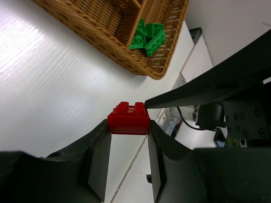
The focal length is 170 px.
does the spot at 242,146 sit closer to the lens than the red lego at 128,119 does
No
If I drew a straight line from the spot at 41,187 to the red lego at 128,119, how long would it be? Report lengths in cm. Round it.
8
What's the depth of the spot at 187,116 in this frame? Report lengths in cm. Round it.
47
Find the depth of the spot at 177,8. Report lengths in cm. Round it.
43
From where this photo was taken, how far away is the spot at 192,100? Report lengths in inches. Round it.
5
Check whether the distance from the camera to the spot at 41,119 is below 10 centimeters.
No
